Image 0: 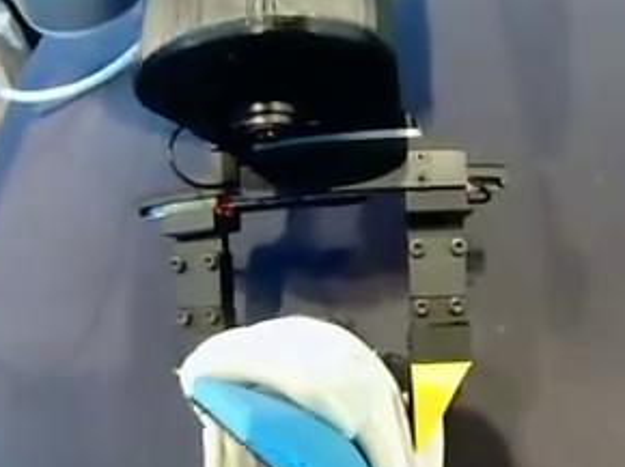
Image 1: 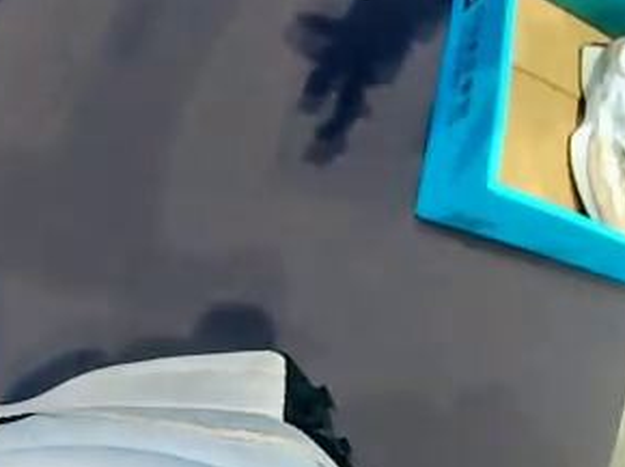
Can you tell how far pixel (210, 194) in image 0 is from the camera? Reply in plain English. 0.167 meters or so.
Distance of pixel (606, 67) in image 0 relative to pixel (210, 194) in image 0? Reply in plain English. Approximately 0.266 meters.
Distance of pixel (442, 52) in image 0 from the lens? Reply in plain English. Roughly 0.282 meters.
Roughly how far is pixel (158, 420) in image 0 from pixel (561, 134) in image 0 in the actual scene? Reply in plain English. Estimated: 0.282 meters.
